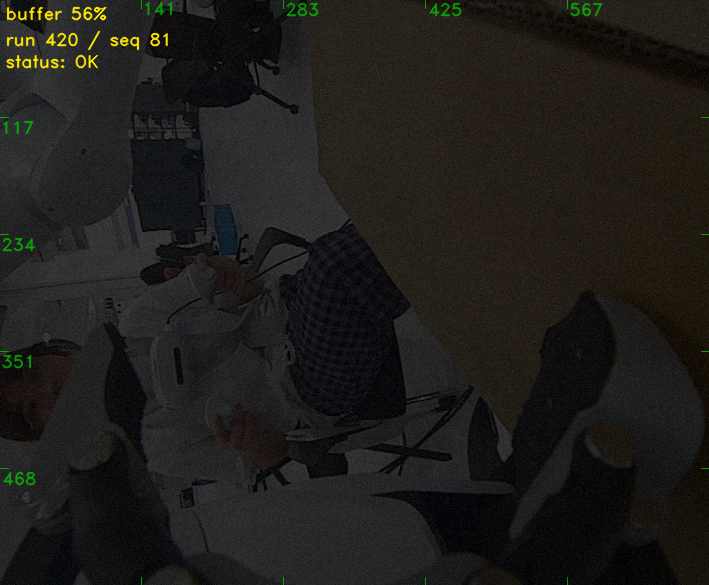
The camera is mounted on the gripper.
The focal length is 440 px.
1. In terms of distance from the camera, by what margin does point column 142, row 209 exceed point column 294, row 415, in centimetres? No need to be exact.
451
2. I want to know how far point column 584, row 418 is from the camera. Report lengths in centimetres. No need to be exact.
8
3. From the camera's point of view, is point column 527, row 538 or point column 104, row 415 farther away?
point column 104, row 415
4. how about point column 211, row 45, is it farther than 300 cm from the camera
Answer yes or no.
no
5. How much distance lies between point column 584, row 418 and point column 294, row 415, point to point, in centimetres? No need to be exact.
97
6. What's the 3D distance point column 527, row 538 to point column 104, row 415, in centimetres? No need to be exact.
8
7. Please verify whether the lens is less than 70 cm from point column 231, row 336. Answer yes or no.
no
